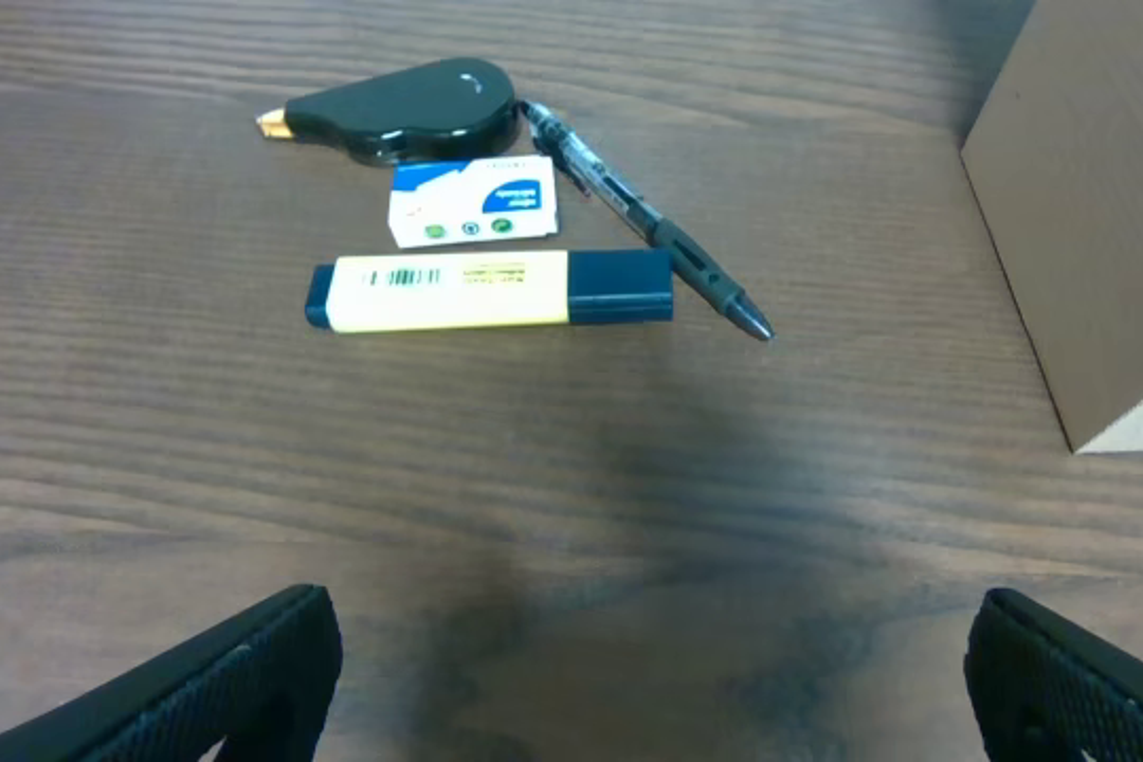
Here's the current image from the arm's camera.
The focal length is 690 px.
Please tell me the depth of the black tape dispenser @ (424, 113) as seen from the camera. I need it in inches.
10.0 inches
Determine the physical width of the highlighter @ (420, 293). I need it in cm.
2.4 centimeters
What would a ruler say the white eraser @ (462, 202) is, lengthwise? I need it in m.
0.055 meters
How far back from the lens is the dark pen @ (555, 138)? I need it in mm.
260 millimeters
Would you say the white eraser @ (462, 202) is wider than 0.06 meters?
no
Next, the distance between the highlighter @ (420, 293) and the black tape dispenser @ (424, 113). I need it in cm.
8.2 centimeters
